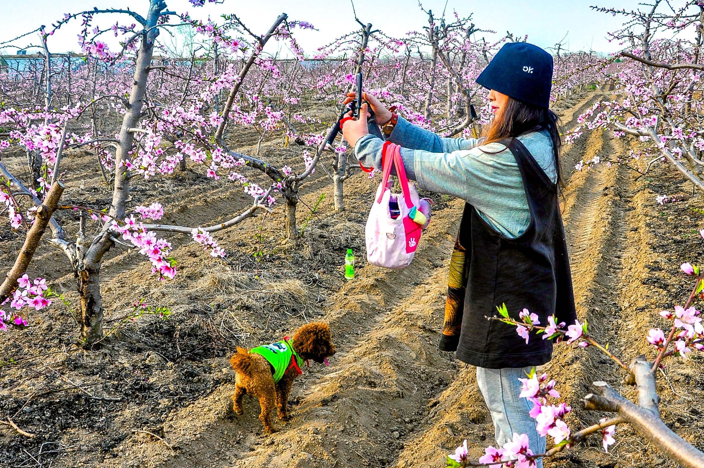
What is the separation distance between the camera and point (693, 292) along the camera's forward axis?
1.87m

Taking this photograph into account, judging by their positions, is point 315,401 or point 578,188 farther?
point 578,188

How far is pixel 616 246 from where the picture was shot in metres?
7.25

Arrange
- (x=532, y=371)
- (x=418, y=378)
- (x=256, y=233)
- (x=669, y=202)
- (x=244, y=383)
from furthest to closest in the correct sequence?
(x=669, y=202) > (x=256, y=233) > (x=418, y=378) > (x=244, y=383) > (x=532, y=371)

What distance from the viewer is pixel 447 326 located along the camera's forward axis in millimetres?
2730

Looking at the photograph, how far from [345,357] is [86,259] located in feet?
6.84

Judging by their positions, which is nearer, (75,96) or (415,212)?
(415,212)

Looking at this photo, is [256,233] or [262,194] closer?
[262,194]

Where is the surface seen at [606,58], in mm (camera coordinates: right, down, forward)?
(1838, -1264, 3945)

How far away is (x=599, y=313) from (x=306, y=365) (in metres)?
2.98

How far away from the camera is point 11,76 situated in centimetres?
2160

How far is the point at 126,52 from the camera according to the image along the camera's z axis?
5322 mm

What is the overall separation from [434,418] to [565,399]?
878 millimetres

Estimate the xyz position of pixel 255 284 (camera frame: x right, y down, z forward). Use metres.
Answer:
(-0.98, 0.51, 5.77)

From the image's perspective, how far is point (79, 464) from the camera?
10.5 feet

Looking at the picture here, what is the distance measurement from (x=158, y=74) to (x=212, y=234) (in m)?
13.8

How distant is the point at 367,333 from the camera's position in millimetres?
5014

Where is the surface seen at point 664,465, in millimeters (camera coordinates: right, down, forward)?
(1749, 1289, 3117)

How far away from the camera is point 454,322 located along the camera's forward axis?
106 inches

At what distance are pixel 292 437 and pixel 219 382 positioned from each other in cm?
94

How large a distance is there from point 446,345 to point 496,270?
53 centimetres

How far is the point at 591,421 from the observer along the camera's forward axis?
3581 mm

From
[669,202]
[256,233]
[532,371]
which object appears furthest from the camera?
[669,202]
